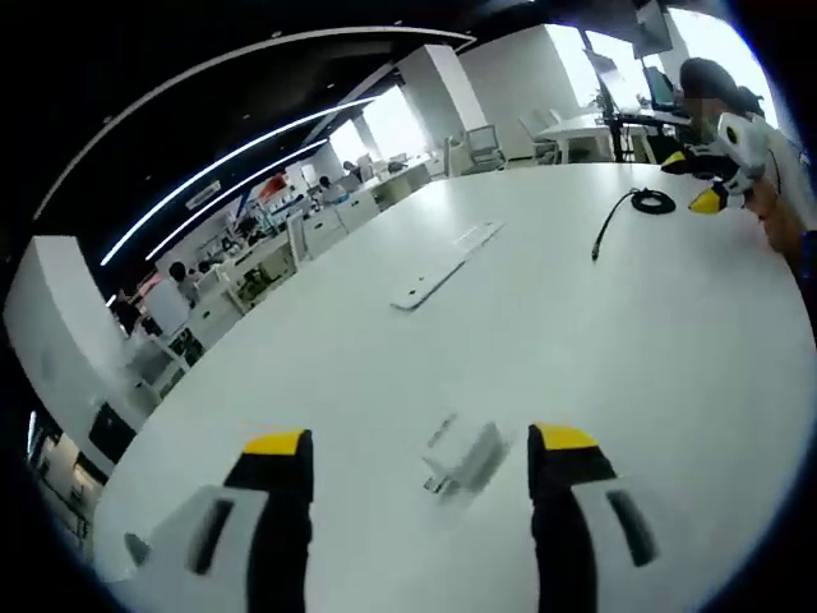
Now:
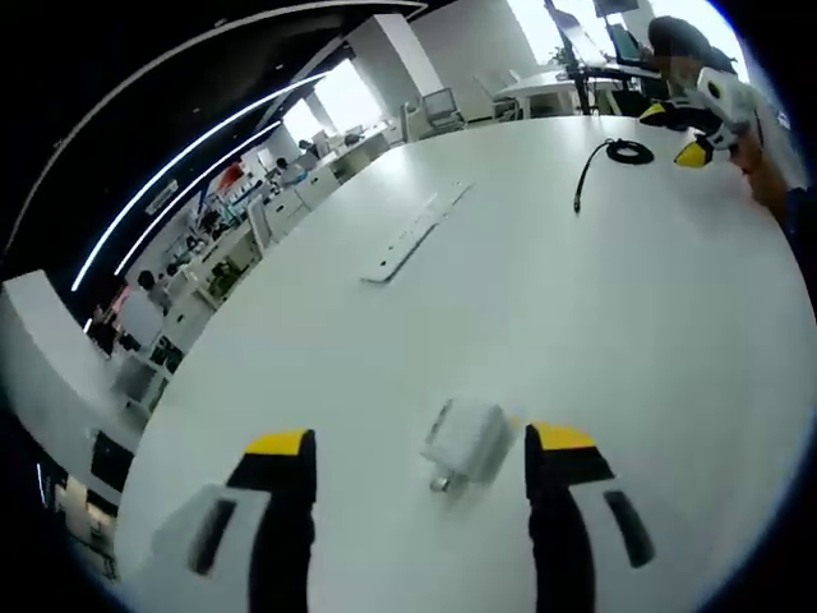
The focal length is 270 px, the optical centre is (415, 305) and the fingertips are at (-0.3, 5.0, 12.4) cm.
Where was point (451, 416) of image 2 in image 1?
[452, 428]
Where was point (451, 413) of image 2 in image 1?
[453, 425]
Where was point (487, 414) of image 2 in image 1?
[481, 430]
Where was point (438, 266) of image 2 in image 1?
[460, 300]
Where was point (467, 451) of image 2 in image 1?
[461, 461]
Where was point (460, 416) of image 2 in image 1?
[459, 429]
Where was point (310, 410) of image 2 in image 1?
[320, 413]
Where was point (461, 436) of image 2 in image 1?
[458, 446]
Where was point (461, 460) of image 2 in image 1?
[455, 468]
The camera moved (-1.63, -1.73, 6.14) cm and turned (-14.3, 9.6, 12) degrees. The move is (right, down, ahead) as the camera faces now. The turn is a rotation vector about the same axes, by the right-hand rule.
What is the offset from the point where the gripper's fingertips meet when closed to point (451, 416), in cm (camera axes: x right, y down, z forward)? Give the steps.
In image 1: (452, 428)
Lens distortion: too large to triangulate
Estimated depth ≈ 15.1 cm
Right of the camera ≈ 2.2 cm
Down from the camera ≈ 6.6 cm
From the fingertips = (right, down, depth) − fingertips = (2.2, 6.6, 15.1) − (-0.3, 5.0, 12.4) = (2.5, 1.6, 2.7) cm
Between the fingers? no
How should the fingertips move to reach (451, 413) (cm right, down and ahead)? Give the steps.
In image 1: (453, 425)
Lens distortion: too large to triangulate
Estimated depth ≈ 15.3 cm
Right of the camera ≈ 2.2 cm
Down from the camera ≈ 6.5 cm
From the fingertips = (right, down, depth) − fingertips = (2.2, 6.5, 15.3) − (-0.3, 5.0, 12.4) = (2.5, 1.5, 2.9) cm
Between the fingers? no
